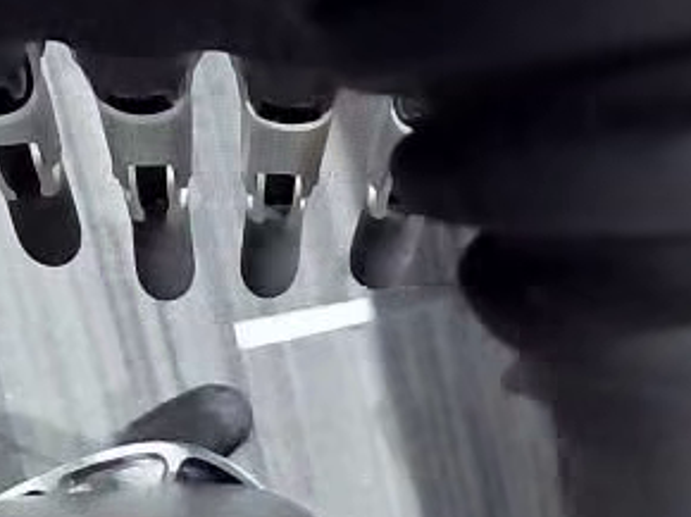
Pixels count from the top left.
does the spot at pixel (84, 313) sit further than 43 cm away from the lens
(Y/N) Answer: Y
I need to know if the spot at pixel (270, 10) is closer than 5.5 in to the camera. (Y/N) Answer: Y
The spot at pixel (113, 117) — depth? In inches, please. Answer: 6.1
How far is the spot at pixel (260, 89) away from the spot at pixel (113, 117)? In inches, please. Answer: 1.3
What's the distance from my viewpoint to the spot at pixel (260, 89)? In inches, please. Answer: 5.7
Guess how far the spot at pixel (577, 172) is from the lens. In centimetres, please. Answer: 5.8
